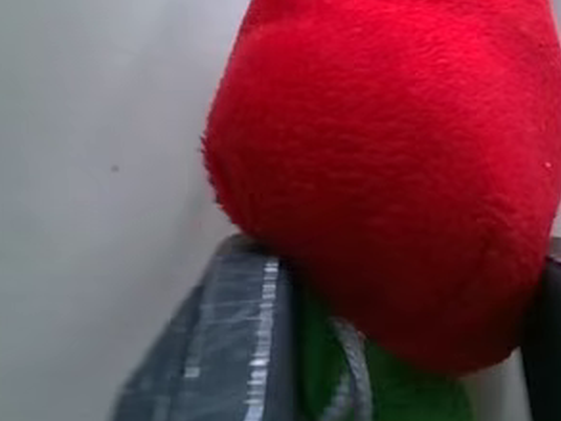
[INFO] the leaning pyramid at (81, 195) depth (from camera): Not visible
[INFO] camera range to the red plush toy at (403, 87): 0.08 m
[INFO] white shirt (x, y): Not in view
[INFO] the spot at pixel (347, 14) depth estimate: 0.09 m
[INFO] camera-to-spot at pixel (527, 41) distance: 0.09 m
